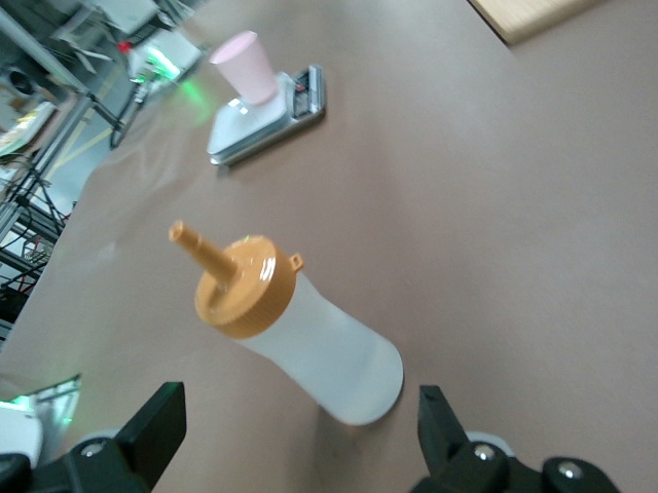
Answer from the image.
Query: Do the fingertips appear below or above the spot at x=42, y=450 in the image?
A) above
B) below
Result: A
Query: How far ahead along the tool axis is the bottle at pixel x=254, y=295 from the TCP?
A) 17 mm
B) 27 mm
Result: B
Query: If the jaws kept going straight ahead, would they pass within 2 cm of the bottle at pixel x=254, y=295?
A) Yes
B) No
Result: B
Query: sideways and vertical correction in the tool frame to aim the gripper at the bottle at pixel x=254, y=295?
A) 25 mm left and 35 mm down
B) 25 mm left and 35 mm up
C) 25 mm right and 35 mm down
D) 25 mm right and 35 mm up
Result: B
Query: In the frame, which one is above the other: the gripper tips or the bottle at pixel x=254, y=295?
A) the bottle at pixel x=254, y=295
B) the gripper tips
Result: A
